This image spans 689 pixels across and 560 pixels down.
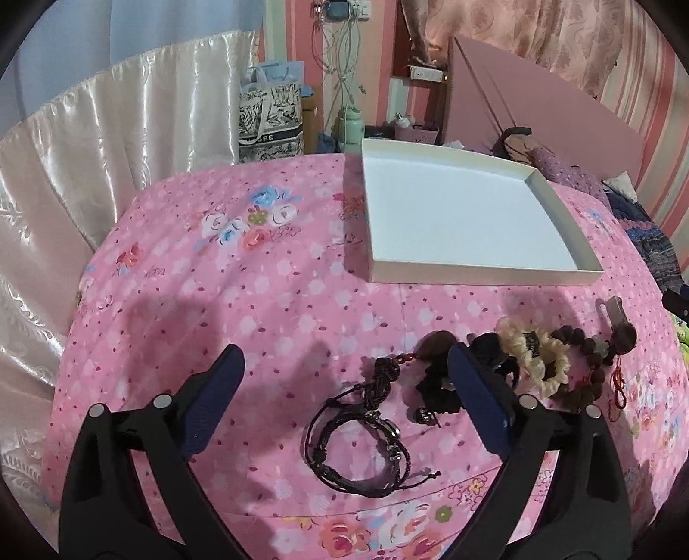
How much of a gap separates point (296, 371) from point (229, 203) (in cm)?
24.0

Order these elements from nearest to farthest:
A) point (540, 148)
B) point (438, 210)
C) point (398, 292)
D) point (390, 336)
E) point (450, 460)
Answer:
point (450, 460)
point (390, 336)
point (398, 292)
point (438, 210)
point (540, 148)

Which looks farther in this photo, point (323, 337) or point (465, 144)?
point (465, 144)

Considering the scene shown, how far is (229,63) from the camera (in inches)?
17.22

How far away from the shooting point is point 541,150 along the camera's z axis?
88.6cm

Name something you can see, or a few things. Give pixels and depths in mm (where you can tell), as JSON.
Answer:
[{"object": "pink floral bedspread", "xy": [267, 275], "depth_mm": 258}, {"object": "white shallow cardboard tray", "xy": [469, 275], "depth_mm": 251}, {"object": "black braided cord bracelets", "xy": [357, 448]}]

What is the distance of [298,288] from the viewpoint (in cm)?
25.4

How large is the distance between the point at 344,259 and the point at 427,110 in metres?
1.214

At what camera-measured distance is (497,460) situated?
15.5 cm

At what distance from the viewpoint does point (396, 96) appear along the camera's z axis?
3.410 ft

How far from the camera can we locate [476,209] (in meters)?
0.343

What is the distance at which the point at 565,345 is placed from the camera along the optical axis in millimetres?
179

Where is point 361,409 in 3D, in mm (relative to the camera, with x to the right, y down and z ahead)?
(13, 100, 181)

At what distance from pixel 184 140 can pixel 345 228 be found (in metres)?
0.496

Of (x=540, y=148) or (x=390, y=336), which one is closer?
(x=390, y=336)

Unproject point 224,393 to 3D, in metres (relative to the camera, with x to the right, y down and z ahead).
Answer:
(-0.045, 0.044, 0.085)

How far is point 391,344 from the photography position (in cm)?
22.6
